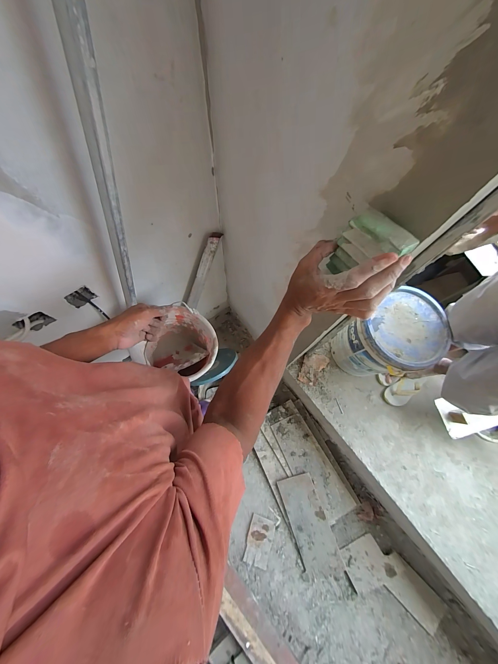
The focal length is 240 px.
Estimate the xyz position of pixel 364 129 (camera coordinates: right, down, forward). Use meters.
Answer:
(0.130, -0.229, 0.268)

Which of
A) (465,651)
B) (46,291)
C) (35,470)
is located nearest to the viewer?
(35,470)

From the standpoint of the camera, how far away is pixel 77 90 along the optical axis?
27.1 cm

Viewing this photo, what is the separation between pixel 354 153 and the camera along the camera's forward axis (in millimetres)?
293

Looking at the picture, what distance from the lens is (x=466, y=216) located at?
0.343 meters

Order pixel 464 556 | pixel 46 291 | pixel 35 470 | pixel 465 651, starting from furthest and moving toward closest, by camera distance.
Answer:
pixel 465 651 → pixel 464 556 → pixel 46 291 → pixel 35 470

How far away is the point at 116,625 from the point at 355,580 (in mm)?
1479

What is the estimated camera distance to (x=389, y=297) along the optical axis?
2.877 ft

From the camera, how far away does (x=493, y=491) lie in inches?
39.13

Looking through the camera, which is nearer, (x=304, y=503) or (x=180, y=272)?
(x=180, y=272)

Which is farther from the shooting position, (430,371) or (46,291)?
(430,371)

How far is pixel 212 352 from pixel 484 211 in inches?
23.84

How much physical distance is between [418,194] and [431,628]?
1.784 m

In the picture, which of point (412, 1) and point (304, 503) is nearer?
point (412, 1)

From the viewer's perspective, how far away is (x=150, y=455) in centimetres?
22.3

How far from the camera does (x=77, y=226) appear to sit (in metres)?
0.479

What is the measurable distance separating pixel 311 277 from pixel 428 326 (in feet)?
2.459

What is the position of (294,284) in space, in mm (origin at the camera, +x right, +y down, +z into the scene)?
(70, -73, 367)

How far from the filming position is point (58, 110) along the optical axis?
35.1 cm

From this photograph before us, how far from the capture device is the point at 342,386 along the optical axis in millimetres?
1125

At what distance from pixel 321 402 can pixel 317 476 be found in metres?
0.418

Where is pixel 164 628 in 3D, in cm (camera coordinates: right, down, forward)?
(-4.7, 16.4, 13.1)

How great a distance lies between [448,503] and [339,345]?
761mm
